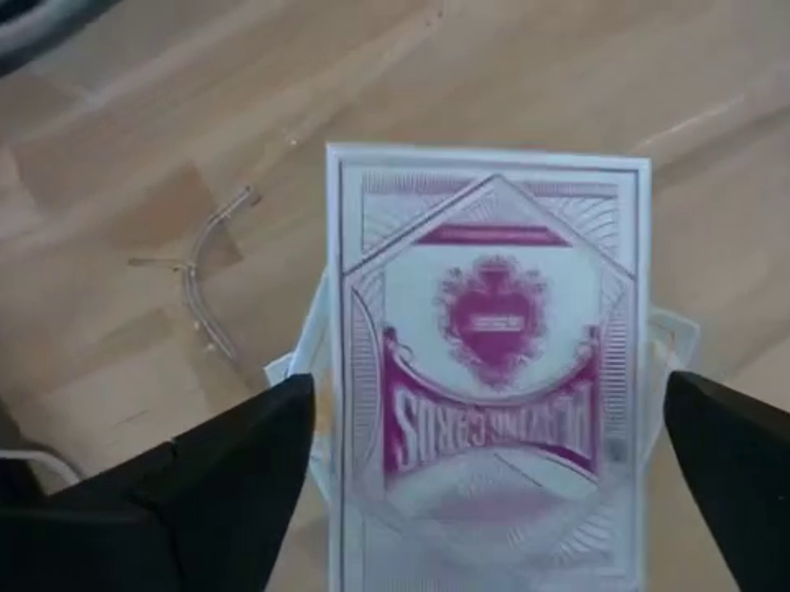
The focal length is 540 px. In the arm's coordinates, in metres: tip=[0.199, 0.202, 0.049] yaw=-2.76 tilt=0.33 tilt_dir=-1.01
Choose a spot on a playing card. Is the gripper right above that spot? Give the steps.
Playing card: at (483, 352)
Where the gripper would land: (494, 393)
Gap right in the picture: about -0.002 m
Gap up in the picture: about 0.008 m
Picture right, in the arm's axes = (cos(yaw), sin(yaw)) = (cos(-2.76), sin(-2.76)) = (-0.928, -0.372)
Picture up, in the arm's axes = (-sin(yaw), cos(yaw)) = (0.372, -0.928)
Move = gap right * picture right + gap up * picture up = -0.002 * (-0.928, -0.372) + 0.008 * (0.372, -0.928) = (0.005, -0.007) m
New position = tip + move = (0.199, 0.202) + (0.005, -0.007) = (0.204, 0.195) m
Length of the move = sqrt(0.005^2 + (-0.007)^2) = 0.009 m
Lined up (within 0.02 m)? 0.009 < 0.02, so yes
